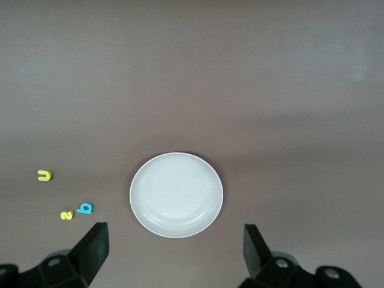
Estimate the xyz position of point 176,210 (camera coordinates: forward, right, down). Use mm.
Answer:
(522, -39, 147)

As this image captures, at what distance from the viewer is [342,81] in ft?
1.557

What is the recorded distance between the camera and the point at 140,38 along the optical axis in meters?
0.438

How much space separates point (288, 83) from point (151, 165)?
13.00 inches

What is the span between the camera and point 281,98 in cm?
47.7

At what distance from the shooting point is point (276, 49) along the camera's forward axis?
17.86 inches

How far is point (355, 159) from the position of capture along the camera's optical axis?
1.696ft

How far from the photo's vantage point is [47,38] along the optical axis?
0.430 metres

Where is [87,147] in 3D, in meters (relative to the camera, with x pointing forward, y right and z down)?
(0.483, -0.220, 0.005)

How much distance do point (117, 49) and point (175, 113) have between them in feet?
0.539

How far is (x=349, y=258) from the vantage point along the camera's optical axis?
1.895 feet

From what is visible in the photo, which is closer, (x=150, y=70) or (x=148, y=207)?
(x=150, y=70)

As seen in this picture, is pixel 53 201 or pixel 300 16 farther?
pixel 53 201

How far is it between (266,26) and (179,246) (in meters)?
0.510

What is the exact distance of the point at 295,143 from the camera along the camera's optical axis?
19.74 inches

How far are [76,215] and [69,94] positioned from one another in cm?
26.7

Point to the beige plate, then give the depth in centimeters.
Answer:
[176, 194], 51.4 centimeters

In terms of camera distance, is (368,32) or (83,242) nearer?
(83,242)
